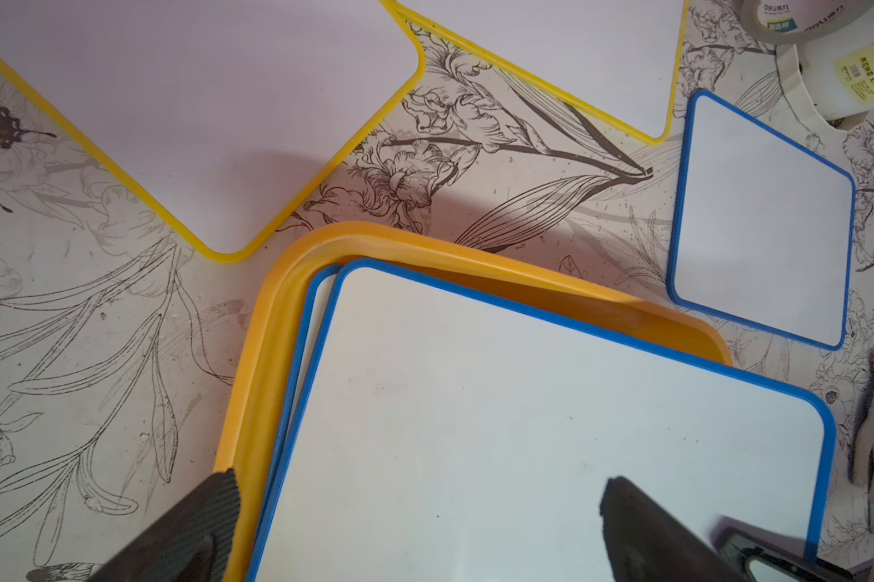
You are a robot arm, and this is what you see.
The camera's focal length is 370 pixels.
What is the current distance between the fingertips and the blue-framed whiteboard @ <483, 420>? approx. 12.7 cm
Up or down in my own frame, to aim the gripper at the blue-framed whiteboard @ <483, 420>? down
